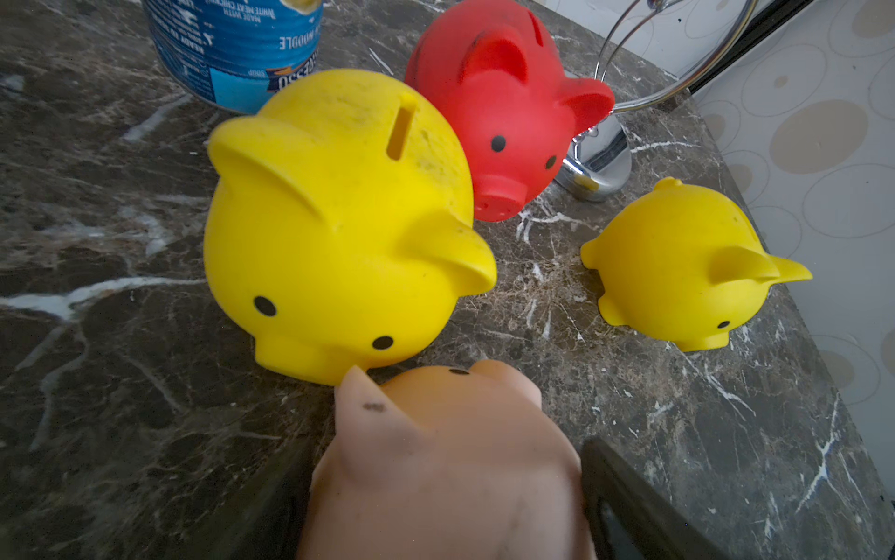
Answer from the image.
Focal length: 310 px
<question>What left-right shift would put the TCP in line with the large yellow piggy bank located at (346, 253)? Give it in centimeters. Answer in JSON. Use signs: + is right.</question>
<answer>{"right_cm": -2.8}</answer>
<question>Which side would I find the blue-labelled tin can on relative to my fingers, left or right? Answer in JSON.</question>
<answer>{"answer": "left"}</answer>
<question>how much up/down does the arm need to go, in the gripper's own frame, to face the large yellow piggy bank located at (346, 253) straight on
Give it in centimeters. Answer in JSON. Positive means up.</question>
<answer>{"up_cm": 5.4}</answer>
